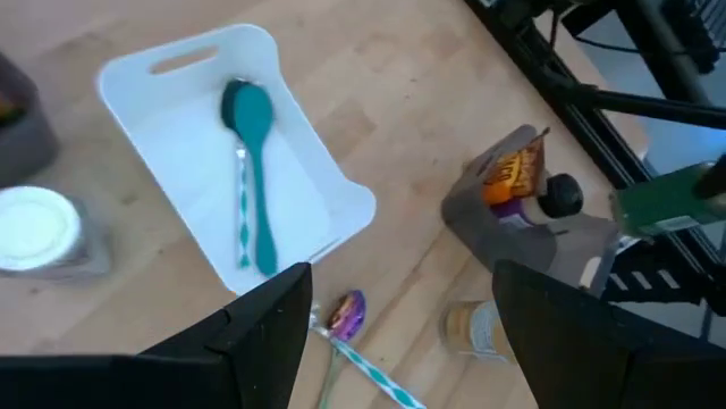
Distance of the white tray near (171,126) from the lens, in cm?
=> 33.0 centimetres from the camera.
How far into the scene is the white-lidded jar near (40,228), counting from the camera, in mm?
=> It's about 191 millimetres away.
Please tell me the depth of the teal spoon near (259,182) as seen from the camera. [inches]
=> 13.6 inches, roughly.
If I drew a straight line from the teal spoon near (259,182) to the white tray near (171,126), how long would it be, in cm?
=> Best guess: 9.1 centimetres.
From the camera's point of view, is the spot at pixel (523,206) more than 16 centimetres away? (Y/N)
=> Y
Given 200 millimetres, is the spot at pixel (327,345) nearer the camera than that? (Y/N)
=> N
